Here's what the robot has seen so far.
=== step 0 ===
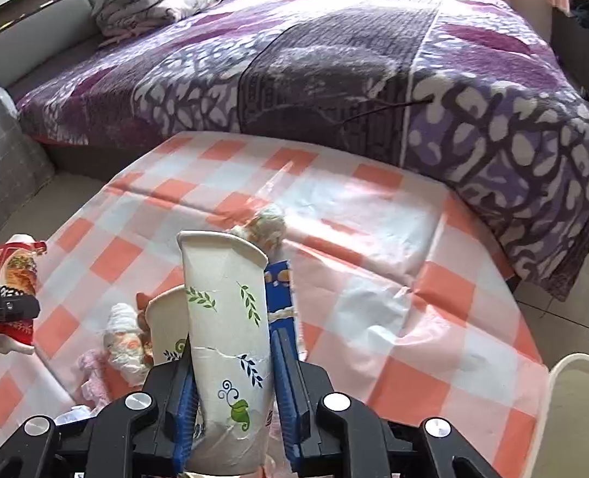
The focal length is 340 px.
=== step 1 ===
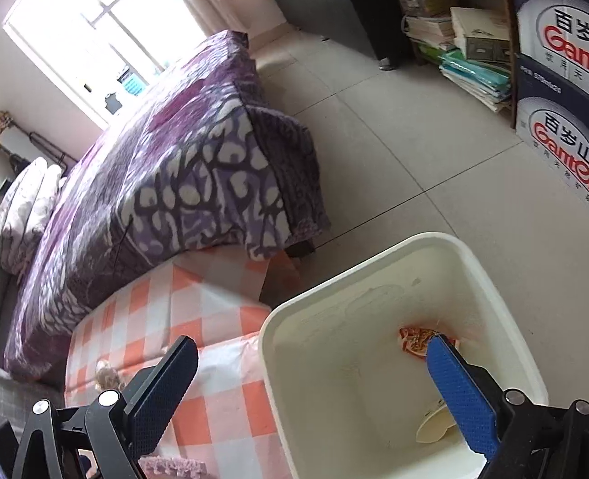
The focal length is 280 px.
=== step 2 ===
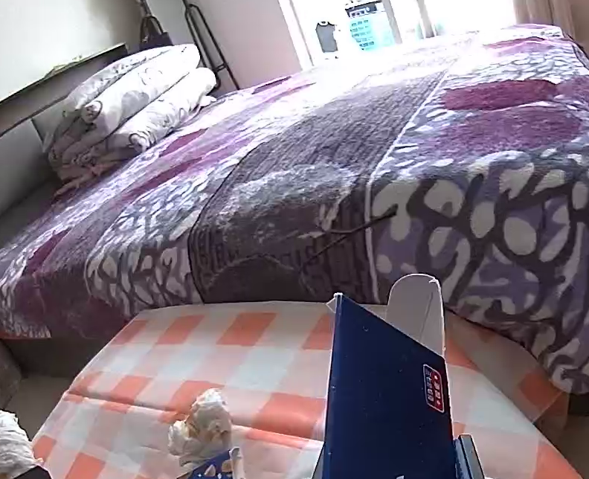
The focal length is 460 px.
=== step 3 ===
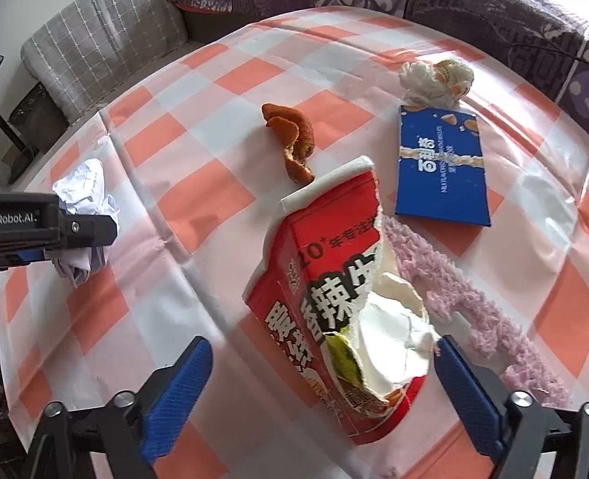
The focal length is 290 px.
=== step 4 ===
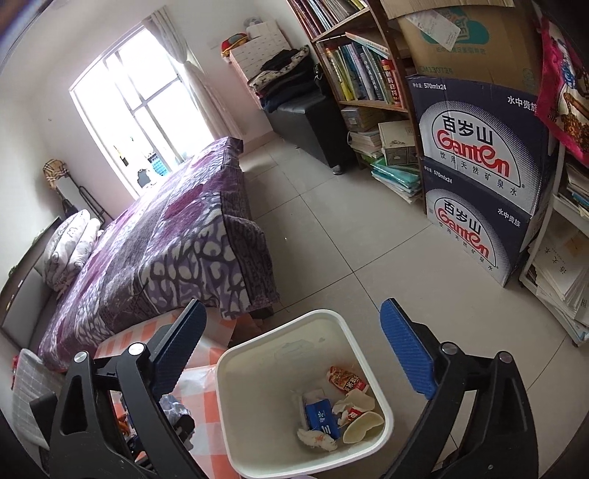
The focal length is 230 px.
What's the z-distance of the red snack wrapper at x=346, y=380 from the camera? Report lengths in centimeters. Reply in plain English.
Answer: By my estimate, the red snack wrapper at x=346, y=380 is 40.7 cm from the camera.
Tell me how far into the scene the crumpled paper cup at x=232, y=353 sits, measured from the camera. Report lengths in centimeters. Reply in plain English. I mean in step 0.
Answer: The z-distance from the camera to the crumpled paper cup at x=232, y=353 is 9.4 cm.
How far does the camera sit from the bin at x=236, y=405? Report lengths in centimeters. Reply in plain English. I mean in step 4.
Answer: The bin at x=236, y=405 appears at a camera distance of 28.2 cm.
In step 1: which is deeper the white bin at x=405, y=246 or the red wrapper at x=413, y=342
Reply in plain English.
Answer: As for the white bin at x=405, y=246 and the red wrapper at x=413, y=342, the farther away is the red wrapper.
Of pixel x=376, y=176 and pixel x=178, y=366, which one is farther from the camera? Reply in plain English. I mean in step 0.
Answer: Comparing pixel x=376, y=176 and pixel x=178, y=366, the more distant object is pixel x=376, y=176.
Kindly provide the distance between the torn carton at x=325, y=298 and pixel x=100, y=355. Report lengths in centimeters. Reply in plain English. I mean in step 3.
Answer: As the crow flies, the torn carton at x=325, y=298 to pixel x=100, y=355 is 15.9 cm.
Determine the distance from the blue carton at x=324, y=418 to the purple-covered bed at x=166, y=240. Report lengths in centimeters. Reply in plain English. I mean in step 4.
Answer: The actual distance between the blue carton at x=324, y=418 and the purple-covered bed at x=166, y=240 is close to 58.1 cm.
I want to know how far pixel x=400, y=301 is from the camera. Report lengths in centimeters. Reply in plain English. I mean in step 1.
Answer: The estimated depth of pixel x=400, y=301 from the camera is 32.1 cm.
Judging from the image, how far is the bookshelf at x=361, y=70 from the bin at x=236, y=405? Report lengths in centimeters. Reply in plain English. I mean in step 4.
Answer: The estimated distance from the bin at x=236, y=405 to the bookshelf at x=361, y=70 is 98.4 cm.
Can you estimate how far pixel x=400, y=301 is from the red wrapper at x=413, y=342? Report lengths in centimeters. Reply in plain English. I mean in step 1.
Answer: Taking depth into account, the red wrapper at x=413, y=342 and pixel x=400, y=301 are 11.0 cm apart.
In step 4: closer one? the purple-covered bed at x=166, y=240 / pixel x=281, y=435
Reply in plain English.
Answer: Between the purple-covered bed at x=166, y=240 and pixel x=281, y=435, the one that comes first in depth is pixel x=281, y=435.
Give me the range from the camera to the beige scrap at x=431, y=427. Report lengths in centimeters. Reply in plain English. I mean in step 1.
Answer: The range from the camera to the beige scrap at x=431, y=427 is 28.5 cm.
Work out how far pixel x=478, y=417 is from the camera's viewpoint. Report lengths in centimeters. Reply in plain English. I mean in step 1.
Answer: Pixel x=478, y=417 is at a depth of 5.7 cm.
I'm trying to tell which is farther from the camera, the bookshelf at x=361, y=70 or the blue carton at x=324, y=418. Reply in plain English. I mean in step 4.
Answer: Comparing the blue carton at x=324, y=418 and the bookshelf at x=361, y=70, the more distant object is the bookshelf.
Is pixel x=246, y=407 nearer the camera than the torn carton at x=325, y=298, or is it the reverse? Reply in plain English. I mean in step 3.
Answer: When pixel x=246, y=407 and the torn carton at x=325, y=298 are compared by distance to the camera, the closer is the torn carton at x=325, y=298.
